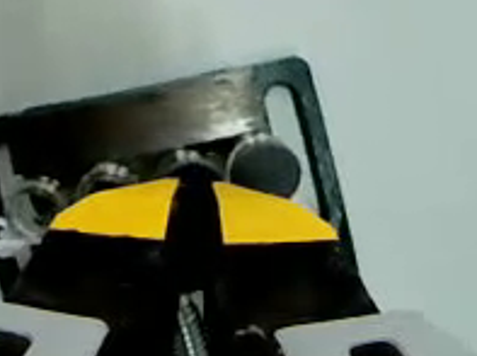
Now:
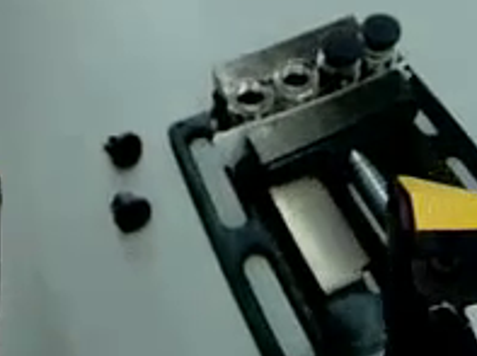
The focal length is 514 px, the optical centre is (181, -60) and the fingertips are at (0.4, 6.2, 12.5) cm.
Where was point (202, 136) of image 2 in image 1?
[9, 145]
